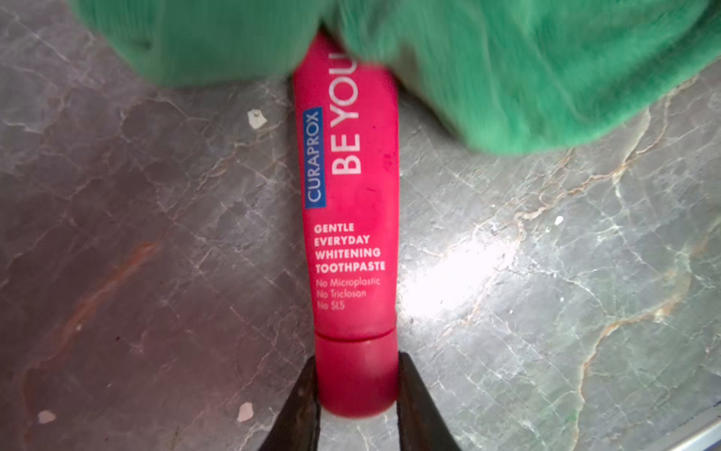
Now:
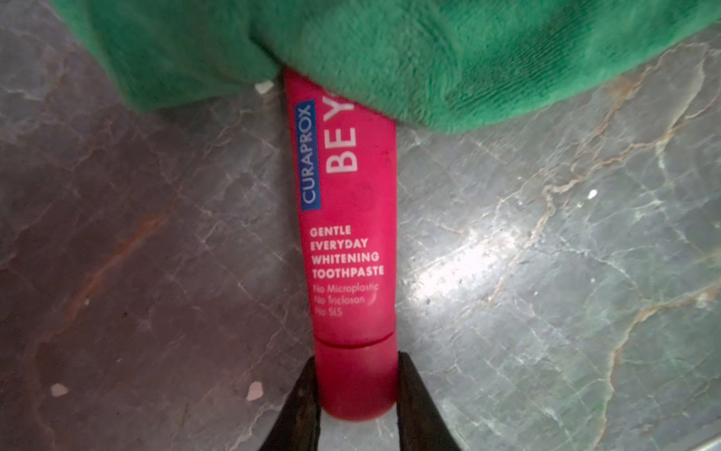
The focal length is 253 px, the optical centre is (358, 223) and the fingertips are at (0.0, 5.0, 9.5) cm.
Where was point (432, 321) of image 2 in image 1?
[416, 340]
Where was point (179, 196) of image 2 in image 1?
[174, 223]
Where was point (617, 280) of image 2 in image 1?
[583, 298]
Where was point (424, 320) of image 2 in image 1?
[408, 339]
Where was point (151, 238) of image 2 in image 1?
[146, 264]
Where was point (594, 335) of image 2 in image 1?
[565, 350]
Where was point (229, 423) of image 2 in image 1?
[219, 445]
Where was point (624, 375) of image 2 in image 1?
[593, 387]
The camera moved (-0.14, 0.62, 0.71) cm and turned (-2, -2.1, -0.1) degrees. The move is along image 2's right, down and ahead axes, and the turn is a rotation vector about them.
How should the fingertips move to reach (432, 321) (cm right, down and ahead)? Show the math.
Same point in image 1: (416, 340)
Lens distortion: small, but non-square pixels can throw off triangulation
Depth ≈ 10.6 cm
Right of the camera ≈ 3.1 cm
Down from the camera ≈ 3.9 cm
Offset = (right, down, depth) − fingertips = (3.1, 3.9, 10.6) − (0.0, 5.0, 9.5) = (3.1, -1.1, 1.1) cm
Is that point where the fingertips would close? maybe
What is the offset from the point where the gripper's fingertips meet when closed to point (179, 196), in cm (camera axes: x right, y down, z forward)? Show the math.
Same point in image 1: (174, 223)
Lens distortion: small
Without the rotation = (174, 223) rotated by (2, 2.1, 0.1) degrees = (188, 214)
Disparity in y = 214 − 196 = 18 px
Pixels from centre = 214 − 223 = -9 px
Depth = (focal length × move down − pixels from centre × move ahead) ÷ disparity = (253 × 0.62 − (-9) × 0.71) ÷ 18 = (156.86 − (-6.39)) ÷ 18 = 163.25 ÷ 18 = 9.1 cm
Right of the camera = (x − centre x) × depth ÷ focal length = (179 − 358) × 9.1 ÷ 253 = -6.4 cm
Down from the camera = (y − centre y) × depth ÷ focal length = (196 − 223) × 9.1 ÷ 253 = -1.0 cm
Offset = (right, down, depth) − fingertips = (-6.4, -1.0, 9.1) − (0.0, 5.0, 9.5) = (-6.4, -6.0, -0.4) cm
Is that point where the fingertips would close? no
